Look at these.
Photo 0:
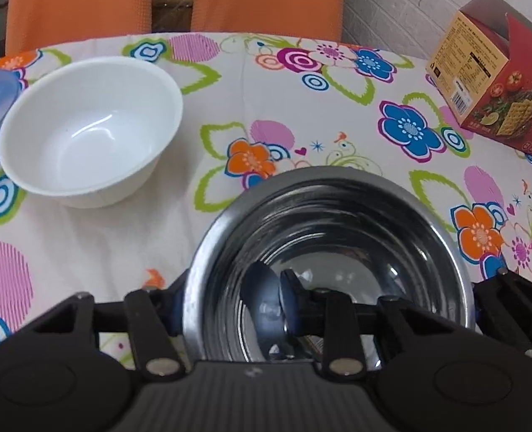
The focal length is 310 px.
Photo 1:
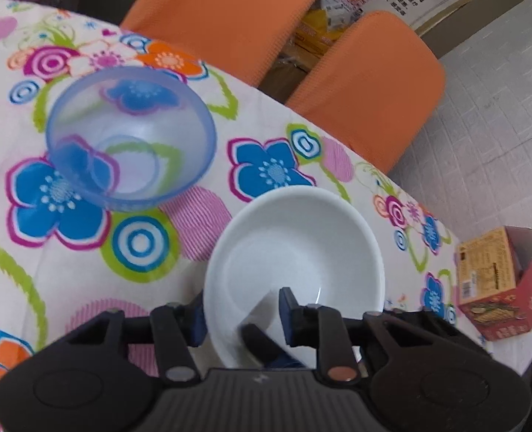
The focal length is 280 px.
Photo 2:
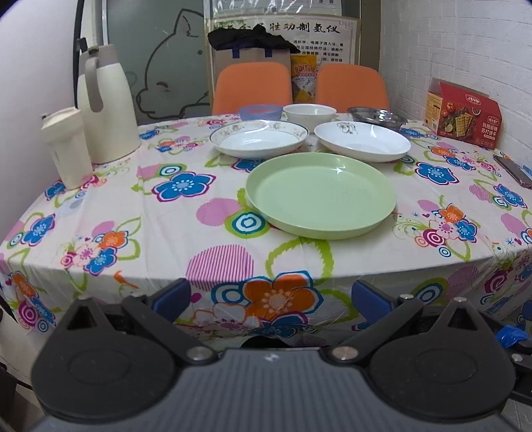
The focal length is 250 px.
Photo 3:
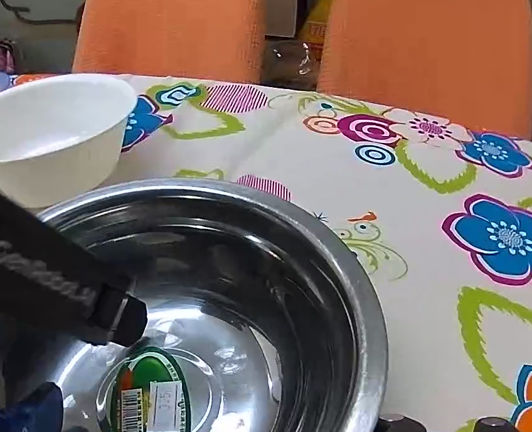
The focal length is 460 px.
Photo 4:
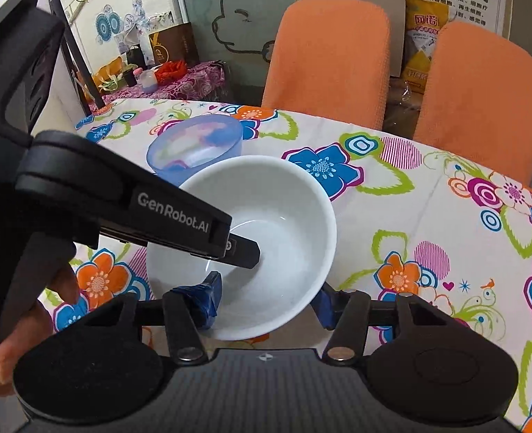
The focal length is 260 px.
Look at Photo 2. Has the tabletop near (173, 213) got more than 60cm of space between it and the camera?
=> no
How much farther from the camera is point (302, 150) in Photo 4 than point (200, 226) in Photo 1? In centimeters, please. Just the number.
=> 9.6
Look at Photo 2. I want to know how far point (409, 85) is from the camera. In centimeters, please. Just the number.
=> 96.7
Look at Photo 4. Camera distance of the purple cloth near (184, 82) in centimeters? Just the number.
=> 115.9
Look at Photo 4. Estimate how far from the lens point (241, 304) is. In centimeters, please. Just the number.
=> 13.5
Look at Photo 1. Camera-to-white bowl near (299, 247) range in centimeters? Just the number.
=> 16.7
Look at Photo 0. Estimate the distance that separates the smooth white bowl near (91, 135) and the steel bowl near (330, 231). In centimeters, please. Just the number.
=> 17.5
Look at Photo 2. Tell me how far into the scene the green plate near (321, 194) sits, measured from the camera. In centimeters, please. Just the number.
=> 29.8
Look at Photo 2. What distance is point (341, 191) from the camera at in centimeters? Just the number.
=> 30.5
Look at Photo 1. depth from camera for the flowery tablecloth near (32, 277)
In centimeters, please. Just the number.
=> 10.7
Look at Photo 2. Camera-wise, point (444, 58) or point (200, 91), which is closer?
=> point (444, 58)
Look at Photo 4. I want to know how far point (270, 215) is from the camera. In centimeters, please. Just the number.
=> 15.6
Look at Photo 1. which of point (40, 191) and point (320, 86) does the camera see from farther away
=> point (320, 86)
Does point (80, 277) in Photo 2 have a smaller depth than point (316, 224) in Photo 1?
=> no
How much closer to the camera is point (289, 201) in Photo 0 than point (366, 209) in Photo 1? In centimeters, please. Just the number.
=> 14.5
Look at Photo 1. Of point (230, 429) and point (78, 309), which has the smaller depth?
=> point (230, 429)
